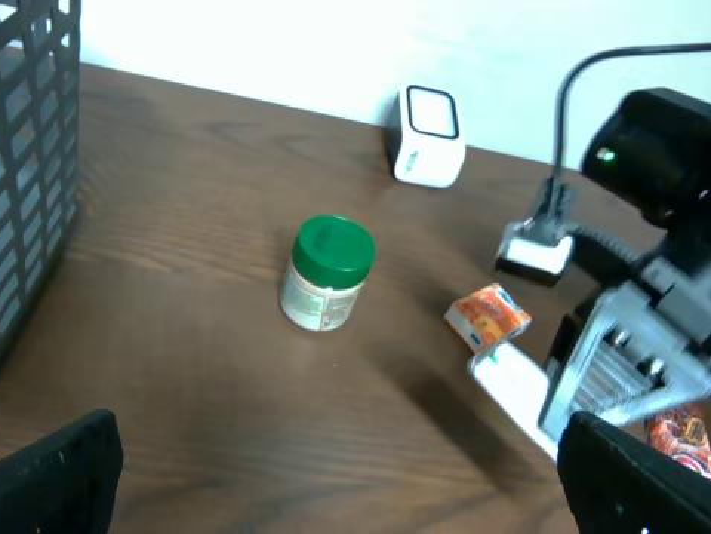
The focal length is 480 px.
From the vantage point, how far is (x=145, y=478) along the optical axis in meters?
0.31

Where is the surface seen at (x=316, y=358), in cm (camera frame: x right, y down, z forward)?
(-3.4, 7.7, 40.8)

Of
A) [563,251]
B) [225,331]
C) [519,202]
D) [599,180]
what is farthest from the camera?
[519,202]

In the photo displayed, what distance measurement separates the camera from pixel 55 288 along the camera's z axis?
0.38 meters

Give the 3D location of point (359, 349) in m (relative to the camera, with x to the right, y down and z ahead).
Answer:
(0.003, 0.073, 0.428)

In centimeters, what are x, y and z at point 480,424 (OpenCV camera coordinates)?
(10.6, 13.5, 41.3)

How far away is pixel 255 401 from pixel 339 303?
10.2cm

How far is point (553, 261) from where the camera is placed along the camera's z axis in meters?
0.30

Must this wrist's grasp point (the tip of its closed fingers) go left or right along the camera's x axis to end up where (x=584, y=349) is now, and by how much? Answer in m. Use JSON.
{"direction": "right", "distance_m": 0.121}

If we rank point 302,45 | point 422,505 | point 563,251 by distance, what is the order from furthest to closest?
point 302,45, point 422,505, point 563,251

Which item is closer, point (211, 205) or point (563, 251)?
point (563, 251)

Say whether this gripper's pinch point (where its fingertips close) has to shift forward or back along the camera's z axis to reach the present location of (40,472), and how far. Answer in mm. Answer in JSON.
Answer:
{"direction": "back", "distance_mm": 23}

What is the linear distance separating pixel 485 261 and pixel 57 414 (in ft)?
1.46

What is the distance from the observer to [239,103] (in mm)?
644

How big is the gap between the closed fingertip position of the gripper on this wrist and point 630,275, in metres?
0.23

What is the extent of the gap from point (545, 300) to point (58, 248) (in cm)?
49.0

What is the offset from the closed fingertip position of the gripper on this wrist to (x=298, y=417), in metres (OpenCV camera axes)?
(-0.040, 0.081, 0.272)

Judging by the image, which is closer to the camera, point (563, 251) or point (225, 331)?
point (563, 251)

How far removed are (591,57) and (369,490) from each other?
61.6 centimetres

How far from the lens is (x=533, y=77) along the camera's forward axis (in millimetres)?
679

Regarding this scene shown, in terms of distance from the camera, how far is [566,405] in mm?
251

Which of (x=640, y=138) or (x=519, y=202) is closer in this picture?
(x=640, y=138)

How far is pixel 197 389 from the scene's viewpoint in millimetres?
357

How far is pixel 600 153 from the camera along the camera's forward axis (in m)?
0.31

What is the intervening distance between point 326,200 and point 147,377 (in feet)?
0.93

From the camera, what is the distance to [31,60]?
9.43 inches

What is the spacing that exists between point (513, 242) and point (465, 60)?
17.54 inches
